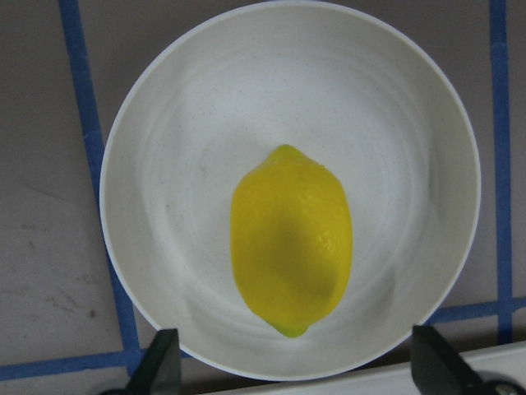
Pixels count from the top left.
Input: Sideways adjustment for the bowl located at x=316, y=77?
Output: right: 1.6 centimeters
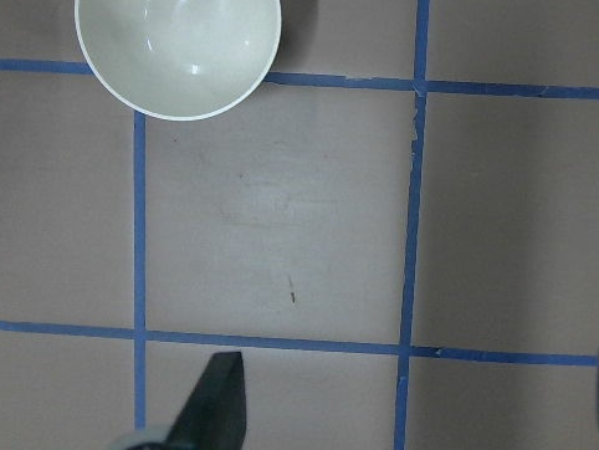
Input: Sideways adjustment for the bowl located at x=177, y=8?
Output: left: 17.8 centimeters
